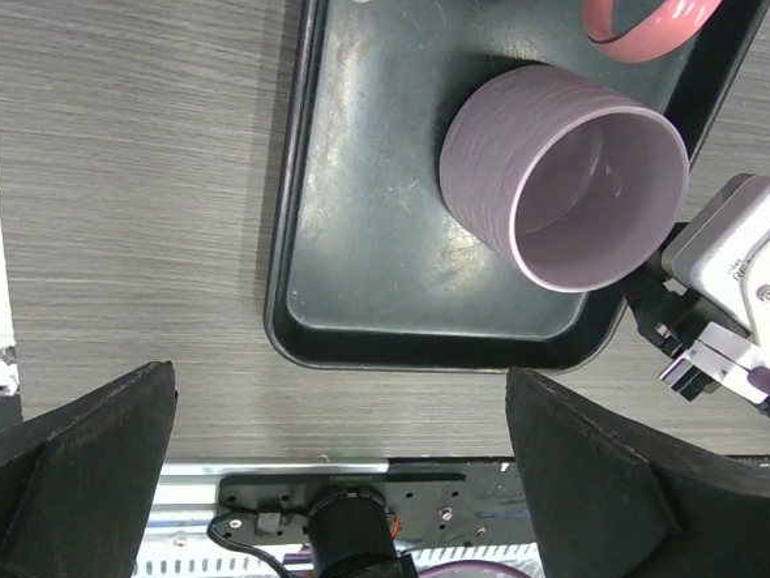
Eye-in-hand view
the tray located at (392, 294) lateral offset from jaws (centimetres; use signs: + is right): 3.1
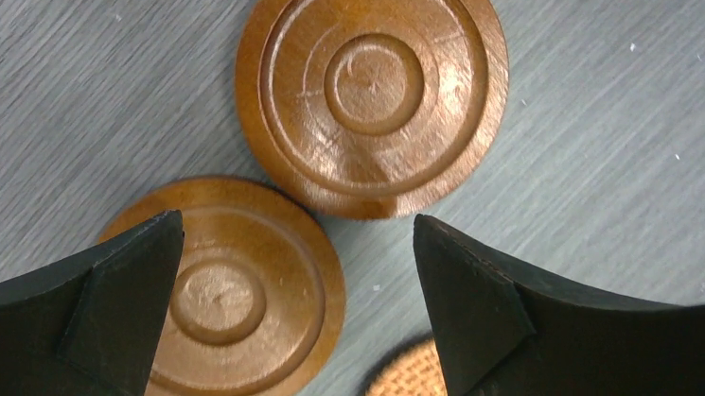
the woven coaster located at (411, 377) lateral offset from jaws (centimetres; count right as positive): 5.3
